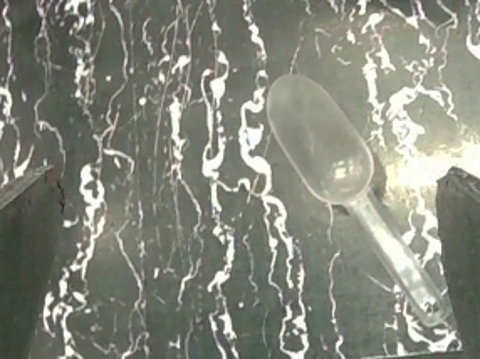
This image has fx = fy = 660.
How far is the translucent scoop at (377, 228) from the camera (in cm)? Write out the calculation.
Real size ≈ 24.5 cm
Edge pixels: (278, 79), (441, 323)
Apparent size = √((441 − 278)² + (323 − 79)²) = 293 px
Distance from the camera = focal length × real size ÷ apparent size = 660 × 24.5 ÷ 293 = 55.2 cm
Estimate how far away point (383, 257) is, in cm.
53.3
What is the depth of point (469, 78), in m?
0.560
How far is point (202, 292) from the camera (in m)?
0.586
